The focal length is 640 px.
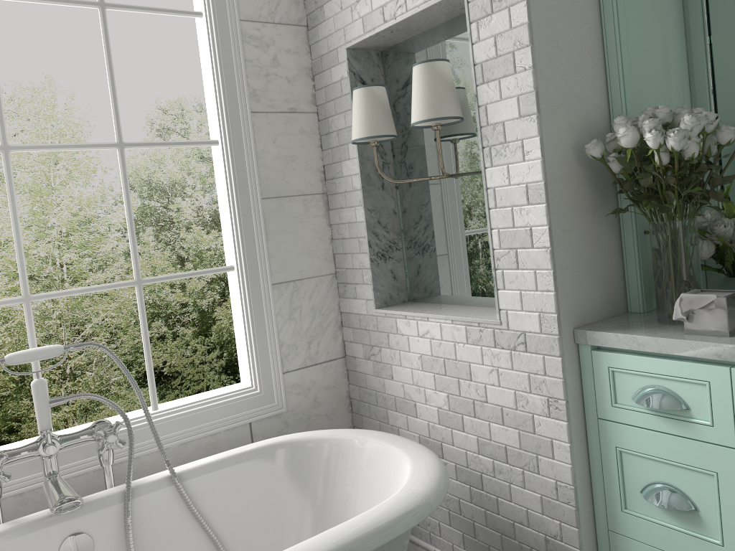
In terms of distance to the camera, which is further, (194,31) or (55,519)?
(194,31)

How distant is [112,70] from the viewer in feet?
7.79

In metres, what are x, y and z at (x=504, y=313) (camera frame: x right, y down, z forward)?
(0.45, 0.21, 2.09)

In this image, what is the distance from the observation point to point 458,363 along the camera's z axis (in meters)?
2.30

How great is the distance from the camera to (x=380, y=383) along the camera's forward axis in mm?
2716

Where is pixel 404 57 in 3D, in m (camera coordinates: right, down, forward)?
(0.15, -0.78, 2.61)

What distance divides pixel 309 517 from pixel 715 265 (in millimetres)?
1727

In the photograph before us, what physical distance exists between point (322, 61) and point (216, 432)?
1.62 metres

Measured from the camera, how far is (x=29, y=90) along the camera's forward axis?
6751mm

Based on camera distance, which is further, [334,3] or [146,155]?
[146,155]

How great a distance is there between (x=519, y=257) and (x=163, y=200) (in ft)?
20.6

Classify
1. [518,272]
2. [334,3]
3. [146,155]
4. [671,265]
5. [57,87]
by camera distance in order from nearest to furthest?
[671,265] → [518,272] → [334,3] → [57,87] → [146,155]

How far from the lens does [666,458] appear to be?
177 centimetres

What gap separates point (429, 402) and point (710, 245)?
1.13 m

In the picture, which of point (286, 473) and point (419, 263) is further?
point (419, 263)

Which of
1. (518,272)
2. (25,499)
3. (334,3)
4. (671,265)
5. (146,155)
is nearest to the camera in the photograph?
(671,265)

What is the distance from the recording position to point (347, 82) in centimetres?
264

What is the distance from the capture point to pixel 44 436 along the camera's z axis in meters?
2.04

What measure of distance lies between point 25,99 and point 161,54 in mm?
1620

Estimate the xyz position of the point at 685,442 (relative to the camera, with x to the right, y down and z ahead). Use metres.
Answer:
(0.86, 0.52, 1.72)

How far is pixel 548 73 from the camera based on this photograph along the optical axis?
192cm

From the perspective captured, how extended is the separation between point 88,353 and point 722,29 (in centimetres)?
676

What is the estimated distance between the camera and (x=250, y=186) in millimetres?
2654
